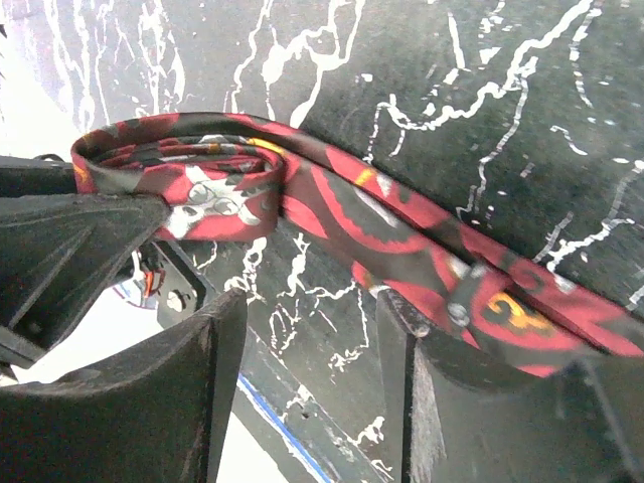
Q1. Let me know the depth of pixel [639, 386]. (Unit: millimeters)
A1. Around 32 mm

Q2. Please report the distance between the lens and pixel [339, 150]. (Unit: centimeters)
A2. Around 20.4 cm

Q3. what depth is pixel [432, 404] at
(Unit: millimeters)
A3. Around 71 mm

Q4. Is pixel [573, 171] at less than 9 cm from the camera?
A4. No

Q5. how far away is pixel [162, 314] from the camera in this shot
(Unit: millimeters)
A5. Around 431 mm

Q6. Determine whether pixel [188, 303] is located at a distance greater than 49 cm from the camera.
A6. No

